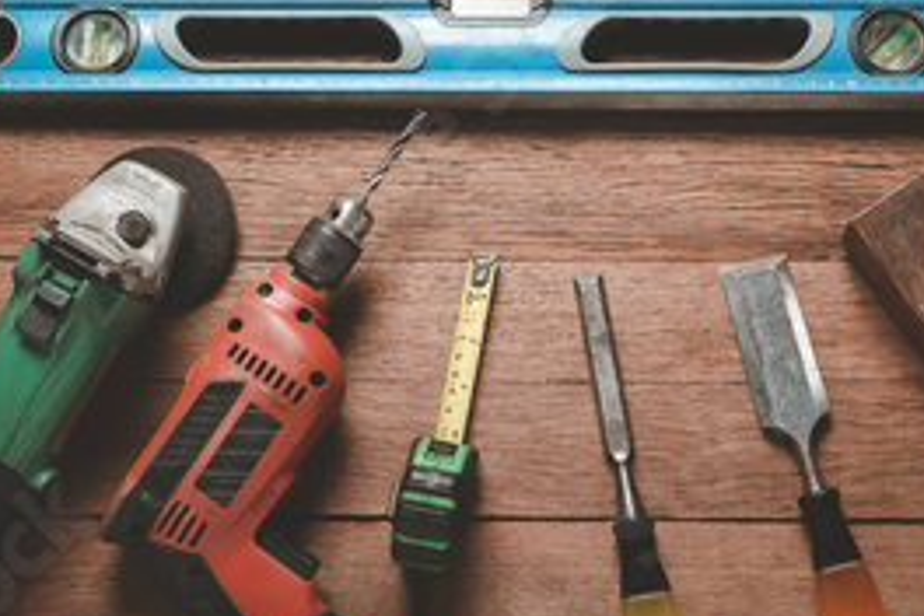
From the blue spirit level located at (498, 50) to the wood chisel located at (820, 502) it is 30cm.
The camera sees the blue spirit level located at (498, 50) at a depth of 80cm.
